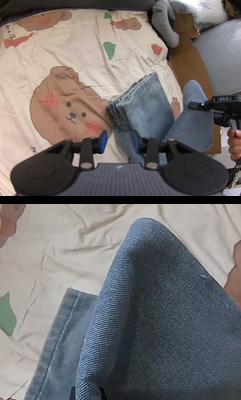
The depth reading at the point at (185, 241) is 34.2 centimetres.
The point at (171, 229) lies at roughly 35.1 centimetres from the camera.
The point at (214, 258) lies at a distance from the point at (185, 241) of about 5.0 centimetres.
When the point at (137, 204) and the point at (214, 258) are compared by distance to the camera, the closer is the point at (214, 258).
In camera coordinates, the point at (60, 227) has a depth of 38.8 centimetres.
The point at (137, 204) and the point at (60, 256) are 15.6 centimetres apart.
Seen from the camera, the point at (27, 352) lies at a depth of 34.5 centimetres.
